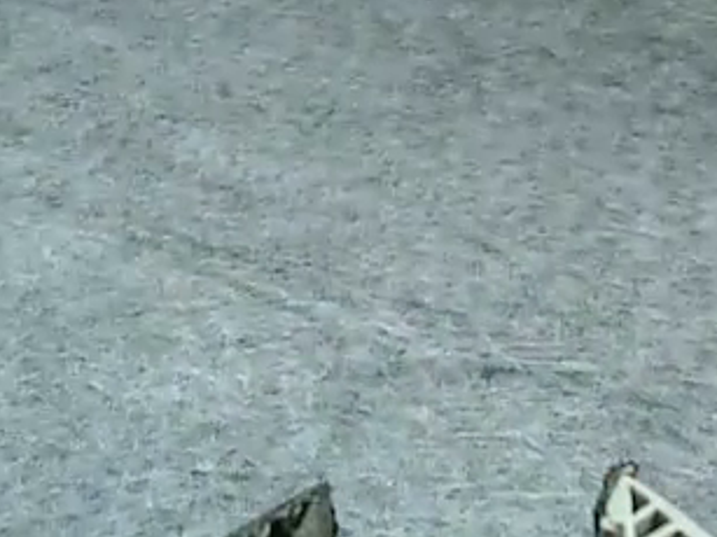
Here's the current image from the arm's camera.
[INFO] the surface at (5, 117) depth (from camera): 26.5 centimetres
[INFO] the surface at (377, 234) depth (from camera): 24.1 centimetres
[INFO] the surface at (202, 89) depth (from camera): 27.0 centimetres
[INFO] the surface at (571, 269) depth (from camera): 23.3 centimetres
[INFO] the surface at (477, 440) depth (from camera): 20.7 centimetres
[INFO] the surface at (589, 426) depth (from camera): 20.9 centimetres
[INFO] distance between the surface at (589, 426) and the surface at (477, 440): 2.3 centimetres
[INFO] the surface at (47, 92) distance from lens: 27.1 centimetres
